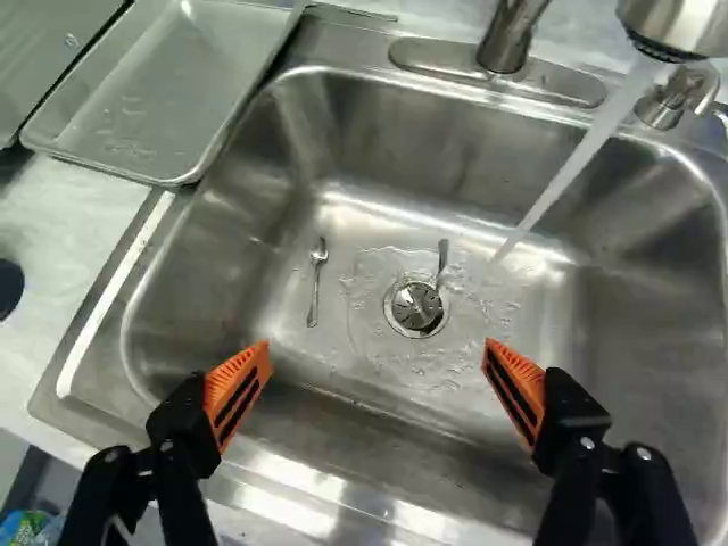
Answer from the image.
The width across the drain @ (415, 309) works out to 10.7 centimetres.
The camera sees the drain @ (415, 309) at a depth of 46.7 centimetres.
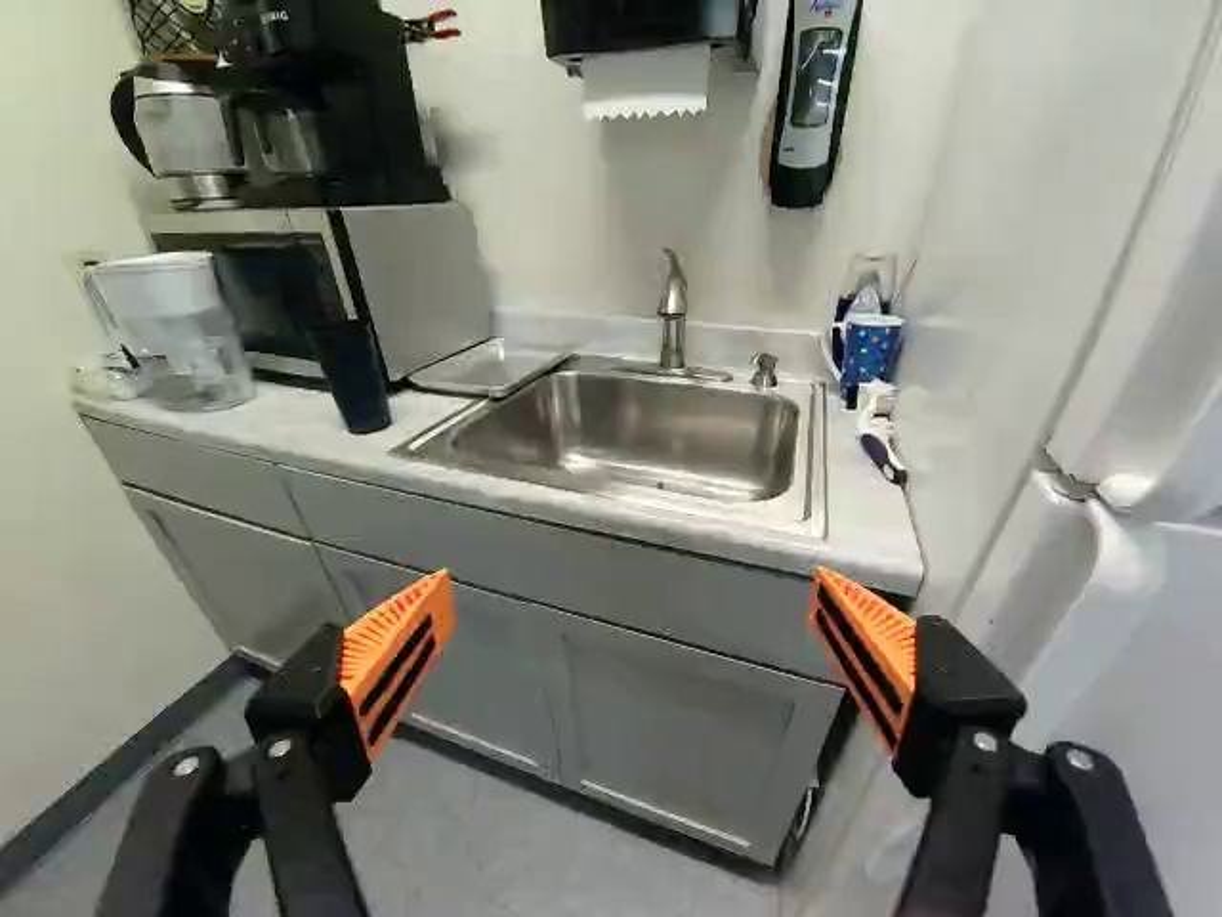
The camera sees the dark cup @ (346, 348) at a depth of 67.4 centimetres.
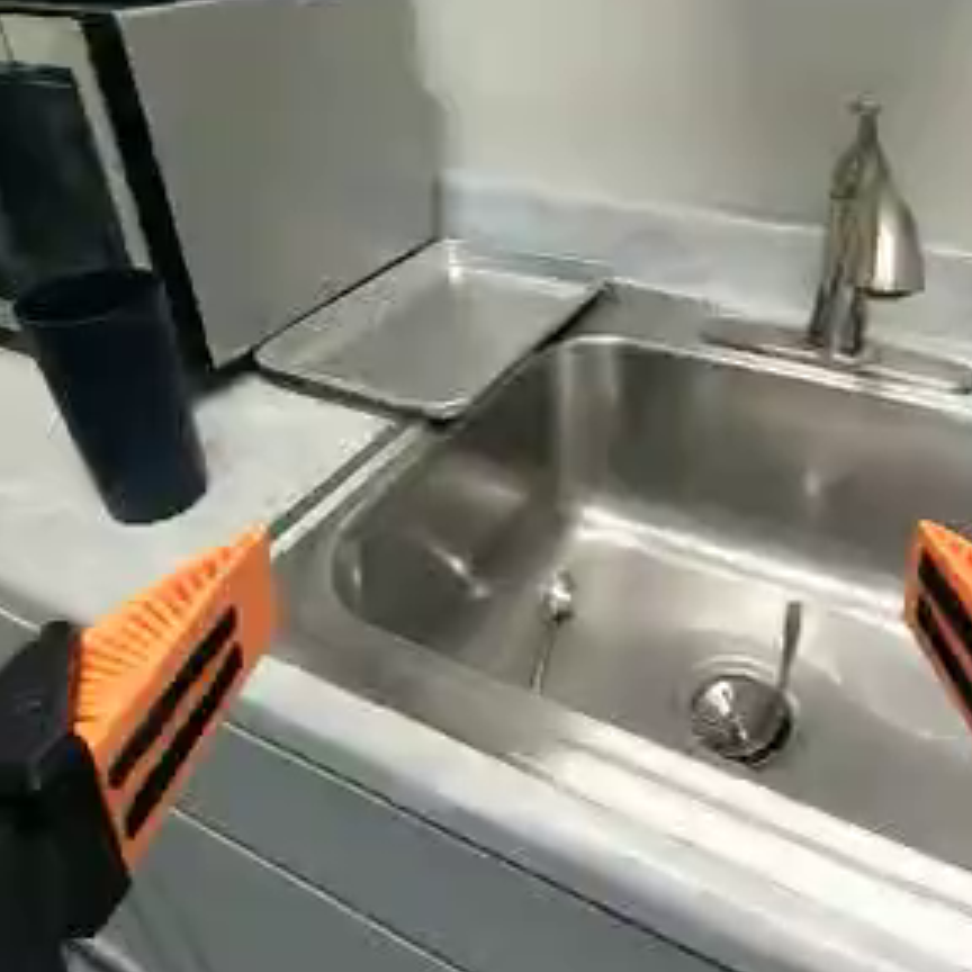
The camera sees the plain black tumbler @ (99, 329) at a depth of 49.9 centimetres.
